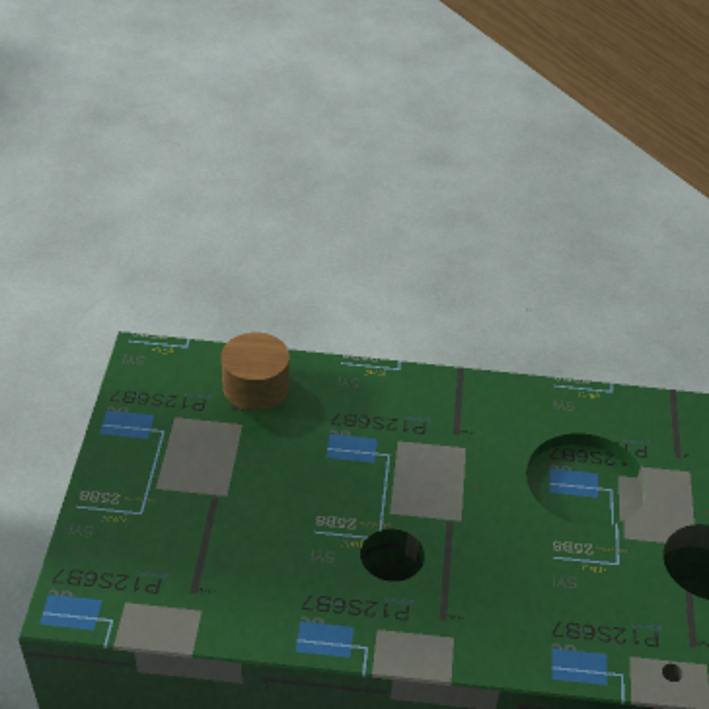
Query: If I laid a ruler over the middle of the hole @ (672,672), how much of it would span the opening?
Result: Roughly 4 mm.
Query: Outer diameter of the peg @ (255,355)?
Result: Roughly 16 mm.
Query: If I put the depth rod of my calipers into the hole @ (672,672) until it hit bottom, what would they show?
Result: Roughly 5 mm.
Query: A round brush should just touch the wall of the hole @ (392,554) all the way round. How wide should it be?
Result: Roughly 14 mm.
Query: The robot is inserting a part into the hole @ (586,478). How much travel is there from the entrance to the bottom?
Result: Roughly 4 mm.
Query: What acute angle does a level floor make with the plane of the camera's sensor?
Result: Roughly 45 deg.
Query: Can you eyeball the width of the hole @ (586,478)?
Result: Roughly 29 mm.
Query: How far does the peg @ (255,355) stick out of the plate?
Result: Roughly 11 mm.
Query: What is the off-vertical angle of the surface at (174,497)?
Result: Roughly 90 deg.
